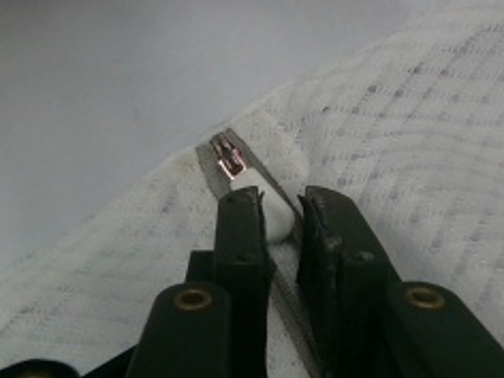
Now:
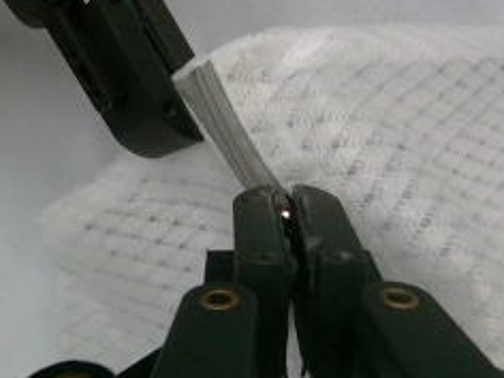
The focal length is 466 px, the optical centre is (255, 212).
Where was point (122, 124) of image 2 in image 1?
moved
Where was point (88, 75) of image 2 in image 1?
moved
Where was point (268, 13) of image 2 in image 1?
out of view
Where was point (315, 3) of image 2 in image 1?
out of view
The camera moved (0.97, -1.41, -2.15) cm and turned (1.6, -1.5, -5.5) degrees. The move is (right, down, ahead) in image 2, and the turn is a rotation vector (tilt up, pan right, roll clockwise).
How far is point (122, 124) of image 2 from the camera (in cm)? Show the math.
Match in image 1: it moved, so can't triangulate
Depth by eye ≈ 12.2 cm
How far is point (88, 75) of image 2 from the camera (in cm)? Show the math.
Match in image 1: it moved, so can't triangulate
Depth by eye ≈ 11.7 cm
